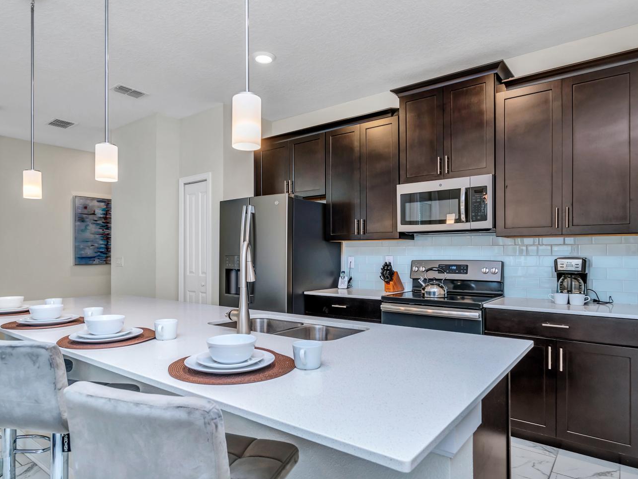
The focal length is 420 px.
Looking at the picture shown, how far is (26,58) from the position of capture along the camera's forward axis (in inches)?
123

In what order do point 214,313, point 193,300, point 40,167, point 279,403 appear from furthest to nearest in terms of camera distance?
1. point 40,167
2. point 193,300
3. point 214,313
4. point 279,403

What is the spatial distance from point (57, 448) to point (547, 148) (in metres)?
3.07

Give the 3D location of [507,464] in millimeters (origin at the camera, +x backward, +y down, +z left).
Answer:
(-1595, 848, -711)

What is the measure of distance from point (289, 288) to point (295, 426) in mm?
2765

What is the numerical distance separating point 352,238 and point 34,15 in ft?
8.94

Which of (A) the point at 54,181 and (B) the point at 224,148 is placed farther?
(A) the point at 54,181

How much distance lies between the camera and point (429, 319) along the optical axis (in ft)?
9.84

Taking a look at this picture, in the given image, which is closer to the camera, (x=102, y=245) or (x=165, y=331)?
(x=165, y=331)

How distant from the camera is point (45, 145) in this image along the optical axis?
5357 mm

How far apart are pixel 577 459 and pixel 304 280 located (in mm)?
2253

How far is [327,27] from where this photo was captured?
274 cm

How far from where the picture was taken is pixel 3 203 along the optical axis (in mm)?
4945

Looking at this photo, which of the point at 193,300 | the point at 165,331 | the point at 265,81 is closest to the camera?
the point at 165,331

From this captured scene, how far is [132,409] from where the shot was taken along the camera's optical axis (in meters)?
0.79

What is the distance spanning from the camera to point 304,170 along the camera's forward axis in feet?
13.5

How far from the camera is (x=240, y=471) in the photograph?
100cm

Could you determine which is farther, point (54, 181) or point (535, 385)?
point (54, 181)

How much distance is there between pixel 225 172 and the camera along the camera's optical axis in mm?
4085

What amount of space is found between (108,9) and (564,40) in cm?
296

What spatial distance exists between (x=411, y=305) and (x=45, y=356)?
2.37 metres

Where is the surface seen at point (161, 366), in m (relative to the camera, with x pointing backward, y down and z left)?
(-1.25, 0.38, 0.47)

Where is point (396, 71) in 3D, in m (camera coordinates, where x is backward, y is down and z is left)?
(-3.45, -1.34, -0.62)
